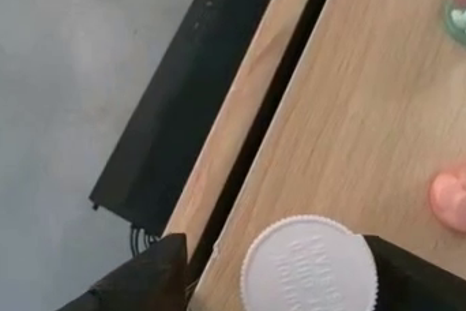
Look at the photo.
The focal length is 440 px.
1. Would tapping the round white cap at <308, 276> from the left move it closer to the middle of the image? Return JSON.
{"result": "no"}
2. Which side edge of the image, left or right, would the round white cap at <308, 276> reach first if pushed sideways along the shortest route out? Return JSON.
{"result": "right"}
